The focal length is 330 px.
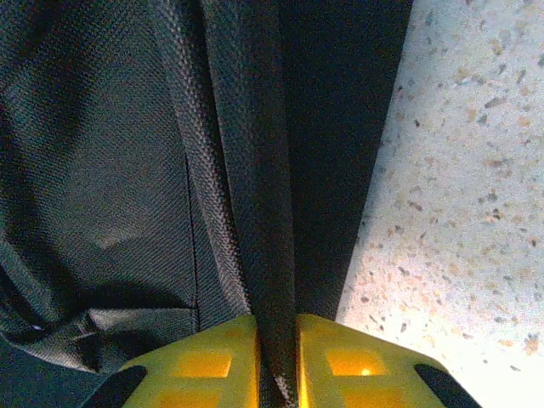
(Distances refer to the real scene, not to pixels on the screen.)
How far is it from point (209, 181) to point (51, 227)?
124mm

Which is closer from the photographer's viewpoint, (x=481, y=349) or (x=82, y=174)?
(x=481, y=349)

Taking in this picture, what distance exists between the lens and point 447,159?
102 mm

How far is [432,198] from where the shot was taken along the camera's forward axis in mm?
105

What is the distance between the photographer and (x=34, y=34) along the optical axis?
0.134m

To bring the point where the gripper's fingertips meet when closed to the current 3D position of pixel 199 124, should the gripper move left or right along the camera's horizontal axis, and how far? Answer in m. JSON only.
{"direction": "left", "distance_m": 0.021}

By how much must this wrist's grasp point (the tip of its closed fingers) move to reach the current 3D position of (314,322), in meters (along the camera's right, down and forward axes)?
(0.009, -0.006, -0.011)

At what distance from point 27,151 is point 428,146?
0.178 meters

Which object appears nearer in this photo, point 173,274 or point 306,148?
point 306,148

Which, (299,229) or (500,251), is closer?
(500,251)

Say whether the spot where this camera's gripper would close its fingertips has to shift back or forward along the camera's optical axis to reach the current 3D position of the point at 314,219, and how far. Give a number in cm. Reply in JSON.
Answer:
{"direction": "forward", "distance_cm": 3.3}

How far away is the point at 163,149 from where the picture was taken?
0.138 m

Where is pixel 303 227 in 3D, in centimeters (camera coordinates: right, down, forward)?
(1.1, 0.8, 12.8)

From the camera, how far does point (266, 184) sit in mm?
80

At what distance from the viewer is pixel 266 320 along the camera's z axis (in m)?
0.085

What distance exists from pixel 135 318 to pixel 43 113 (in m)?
0.104

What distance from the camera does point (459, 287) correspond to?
4.08 inches

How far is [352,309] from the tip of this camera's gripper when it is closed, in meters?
0.044

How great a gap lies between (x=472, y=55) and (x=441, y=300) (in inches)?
2.96

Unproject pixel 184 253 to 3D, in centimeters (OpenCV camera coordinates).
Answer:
(-3.9, 2.0, 14.4)

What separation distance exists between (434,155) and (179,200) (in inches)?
3.83

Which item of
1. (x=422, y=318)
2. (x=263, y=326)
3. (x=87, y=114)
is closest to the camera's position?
(x=263, y=326)

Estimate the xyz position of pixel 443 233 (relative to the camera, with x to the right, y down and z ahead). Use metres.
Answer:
(0.054, 0.008, 0.105)

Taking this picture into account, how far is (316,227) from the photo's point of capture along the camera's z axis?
0.126 meters

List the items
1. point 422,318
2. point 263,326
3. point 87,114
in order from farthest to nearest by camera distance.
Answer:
point 87,114 > point 422,318 > point 263,326

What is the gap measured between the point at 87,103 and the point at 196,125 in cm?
8.3

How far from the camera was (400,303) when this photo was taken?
0.377 ft
